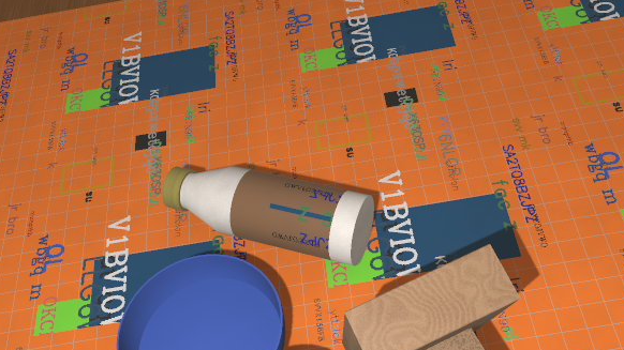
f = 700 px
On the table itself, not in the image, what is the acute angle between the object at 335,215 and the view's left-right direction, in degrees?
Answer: 20 deg
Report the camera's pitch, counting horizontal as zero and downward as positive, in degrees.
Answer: 53 deg
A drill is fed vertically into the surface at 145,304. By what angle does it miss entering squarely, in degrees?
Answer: 81 deg
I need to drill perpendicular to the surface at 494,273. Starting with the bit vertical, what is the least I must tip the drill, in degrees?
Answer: 17 deg
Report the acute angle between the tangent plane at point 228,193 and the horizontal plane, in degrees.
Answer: 19 deg
